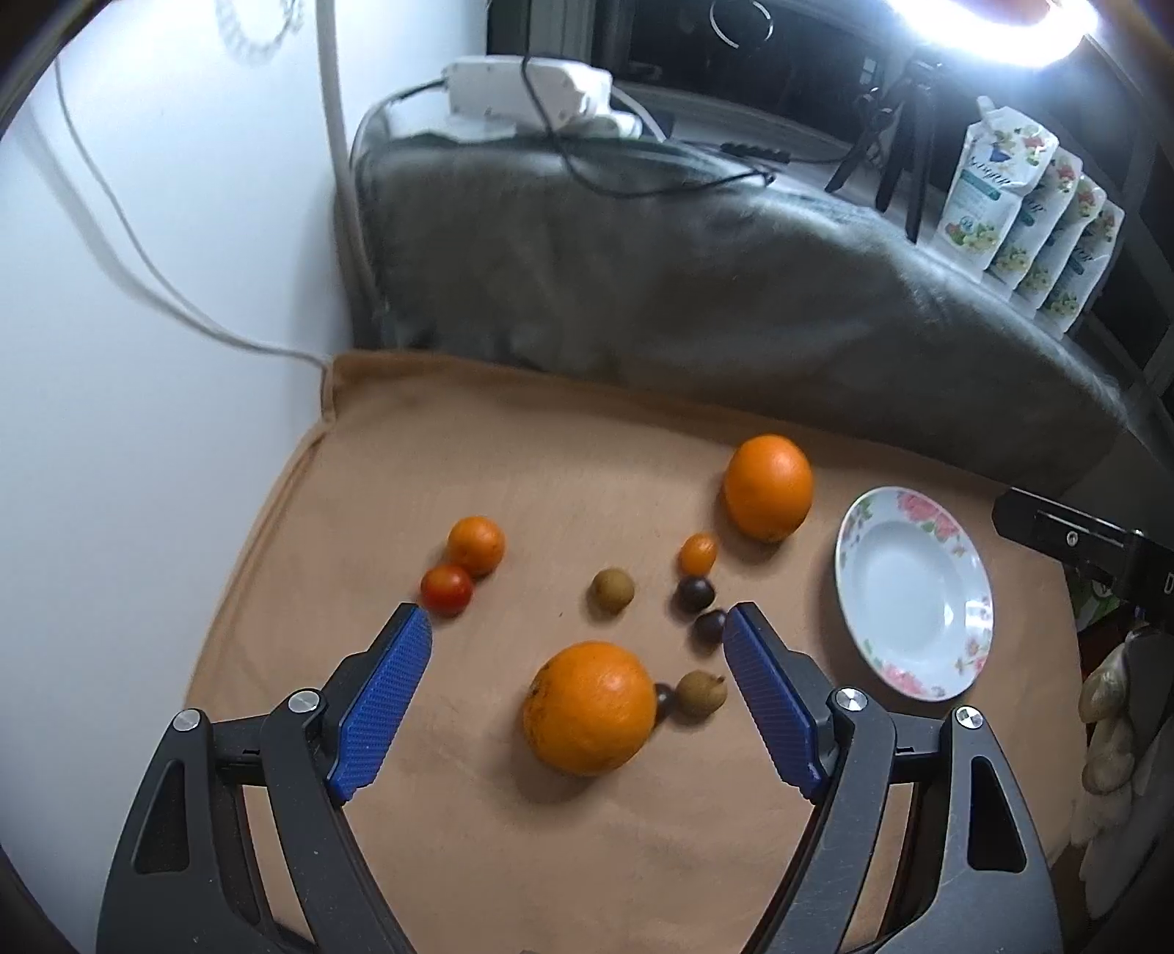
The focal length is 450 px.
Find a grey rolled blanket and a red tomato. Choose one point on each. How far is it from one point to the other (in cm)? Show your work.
Grey rolled blanket: pixel (698, 294), depth ≈ 28.5 cm
Red tomato: pixel (446, 589), depth ≈ 26.2 cm
Gap across the image ≈ 25.4 cm
Depth gap = 28.5 - 26.2 = 2.3 cm
Total distance = √(gap across the image² + depth gap²) = √(25.4² + 2.3²) = 25.5 cm
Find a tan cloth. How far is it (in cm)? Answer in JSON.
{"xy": [514, 456], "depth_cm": 34.5}
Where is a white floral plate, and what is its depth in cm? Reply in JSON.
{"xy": [914, 591], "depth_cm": 29.0}
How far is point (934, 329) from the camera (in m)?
0.249
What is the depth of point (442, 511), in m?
0.314
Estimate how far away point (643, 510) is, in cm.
32.6
